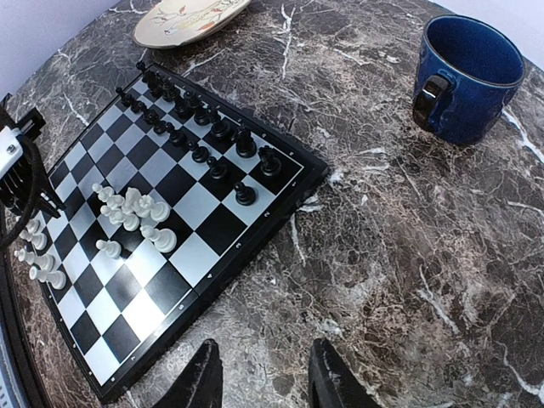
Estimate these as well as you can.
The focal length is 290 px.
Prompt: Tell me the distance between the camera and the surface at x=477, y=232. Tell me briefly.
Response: Its depth is about 192 mm.

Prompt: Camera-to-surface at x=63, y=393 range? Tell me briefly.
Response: It's about 208 mm away.

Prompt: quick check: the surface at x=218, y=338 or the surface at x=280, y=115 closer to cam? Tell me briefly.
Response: the surface at x=218, y=338

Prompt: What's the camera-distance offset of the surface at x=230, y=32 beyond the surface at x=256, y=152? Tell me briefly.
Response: 110 mm more distance.

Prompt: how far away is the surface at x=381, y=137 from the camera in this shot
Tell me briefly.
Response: It's roughly 243 mm from the lens.

